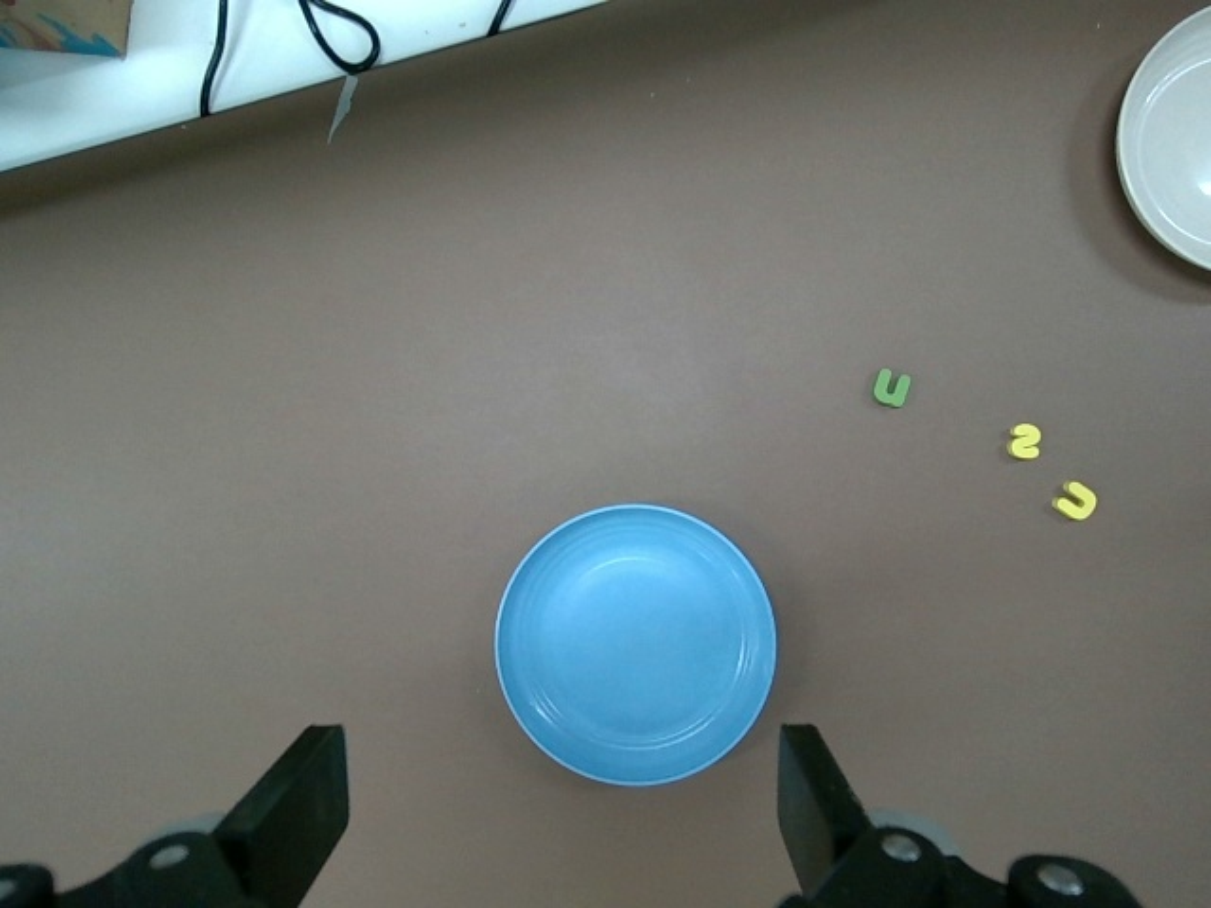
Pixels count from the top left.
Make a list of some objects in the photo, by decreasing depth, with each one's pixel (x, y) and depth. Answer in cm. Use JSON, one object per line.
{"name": "blue plate", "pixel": [636, 644], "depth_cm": 53.3}
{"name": "yellow letter", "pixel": [1024, 439], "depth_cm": 52.6}
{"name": "yellow letter", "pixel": [1081, 502], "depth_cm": 52.4}
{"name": "white plate", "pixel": [1164, 122], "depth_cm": 52.3}

